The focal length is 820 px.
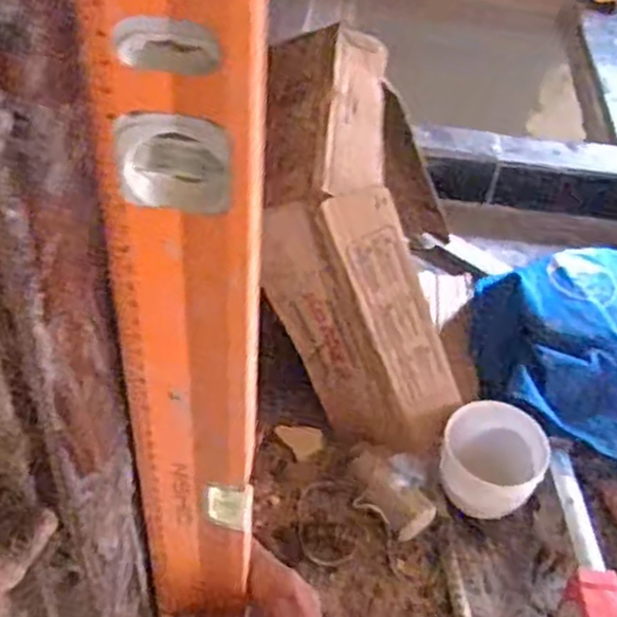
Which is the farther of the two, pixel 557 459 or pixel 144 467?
pixel 557 459

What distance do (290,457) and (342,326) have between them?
0.172 m

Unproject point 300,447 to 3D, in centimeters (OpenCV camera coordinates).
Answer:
(-0.9, 14.2, 84.3)

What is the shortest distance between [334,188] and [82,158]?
39.9 centimetres

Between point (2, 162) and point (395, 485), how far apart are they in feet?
2.043

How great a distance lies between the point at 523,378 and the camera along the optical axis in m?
0.862

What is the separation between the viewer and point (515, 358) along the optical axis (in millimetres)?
886

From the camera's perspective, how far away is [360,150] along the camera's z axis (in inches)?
28.57

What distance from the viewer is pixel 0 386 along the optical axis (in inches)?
10.92

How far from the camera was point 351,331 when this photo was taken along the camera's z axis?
74.5 centimetres

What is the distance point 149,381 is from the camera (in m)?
0.376

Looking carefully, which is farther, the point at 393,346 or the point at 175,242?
the point at 393,346

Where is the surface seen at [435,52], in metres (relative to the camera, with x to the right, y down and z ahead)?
(0.255, -0.516, 1.667)

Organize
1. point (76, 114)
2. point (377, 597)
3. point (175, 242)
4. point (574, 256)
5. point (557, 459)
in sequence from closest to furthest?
point (76, 114), point (175, 242), point (377, 597), point (557, 459), point (574, 256)

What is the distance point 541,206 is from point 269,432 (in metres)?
0.557

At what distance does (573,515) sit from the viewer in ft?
2.490

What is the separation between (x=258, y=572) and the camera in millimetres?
521

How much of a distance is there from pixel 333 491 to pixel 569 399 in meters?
0.259

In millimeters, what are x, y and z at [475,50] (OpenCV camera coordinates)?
(334, -518, 1662)

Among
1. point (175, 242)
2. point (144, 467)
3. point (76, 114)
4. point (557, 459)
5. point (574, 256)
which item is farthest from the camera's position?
point (574, 256)

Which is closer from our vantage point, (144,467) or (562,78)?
(144,467)

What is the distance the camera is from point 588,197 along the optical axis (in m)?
1.163

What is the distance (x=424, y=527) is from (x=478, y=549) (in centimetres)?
6.6
